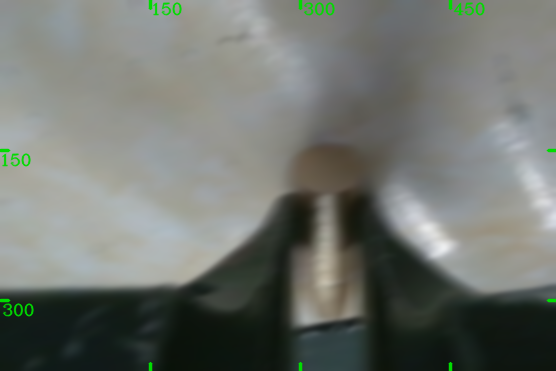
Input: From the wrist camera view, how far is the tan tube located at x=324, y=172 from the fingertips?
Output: ~2.4cm
